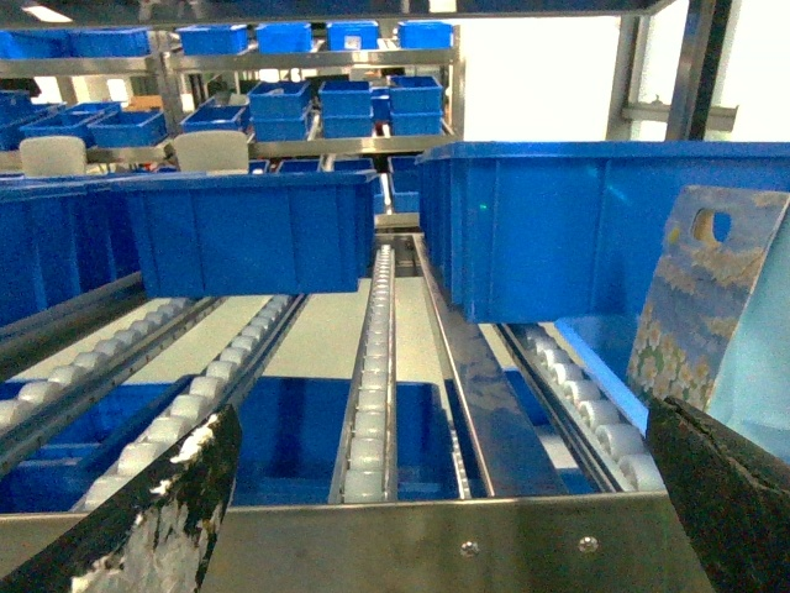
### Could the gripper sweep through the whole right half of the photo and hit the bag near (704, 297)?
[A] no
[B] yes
[B] yes

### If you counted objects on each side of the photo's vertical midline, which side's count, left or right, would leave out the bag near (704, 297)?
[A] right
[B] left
[B] left

